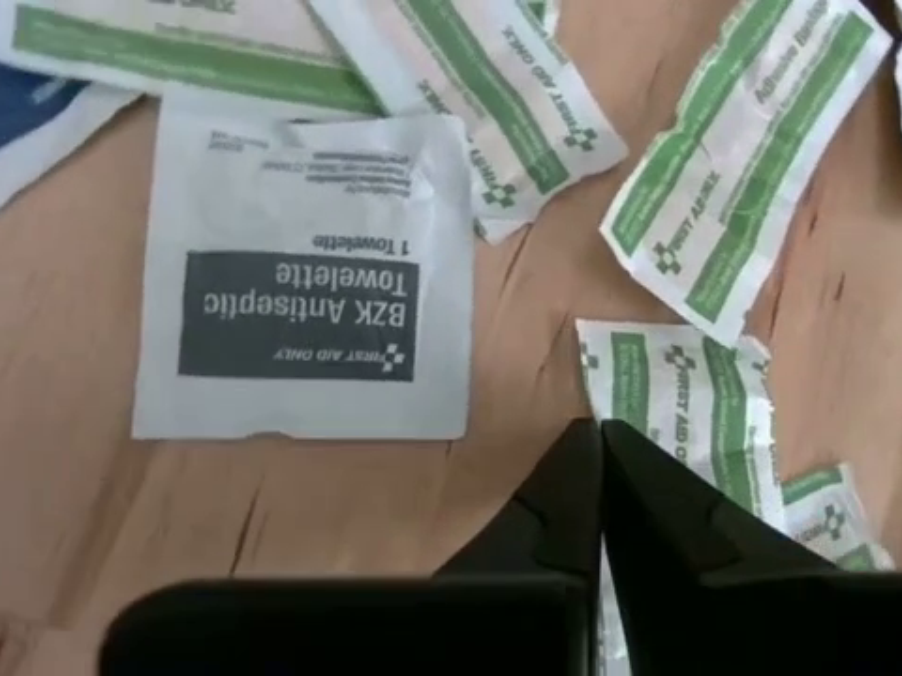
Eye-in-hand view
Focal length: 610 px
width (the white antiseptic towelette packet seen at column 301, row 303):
2.1in
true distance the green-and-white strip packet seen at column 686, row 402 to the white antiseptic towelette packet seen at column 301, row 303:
2.9in
